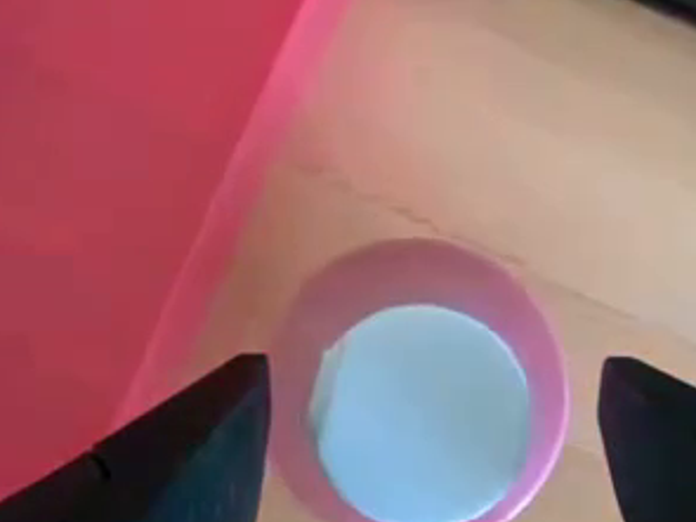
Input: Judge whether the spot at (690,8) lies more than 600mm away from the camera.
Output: No
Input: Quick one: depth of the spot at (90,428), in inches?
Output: 10.1in
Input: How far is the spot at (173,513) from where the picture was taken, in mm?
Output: 70mm
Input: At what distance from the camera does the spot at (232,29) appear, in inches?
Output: 10.4in
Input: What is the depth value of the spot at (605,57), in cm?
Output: 25.8cm
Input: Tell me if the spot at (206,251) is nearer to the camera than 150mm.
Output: No
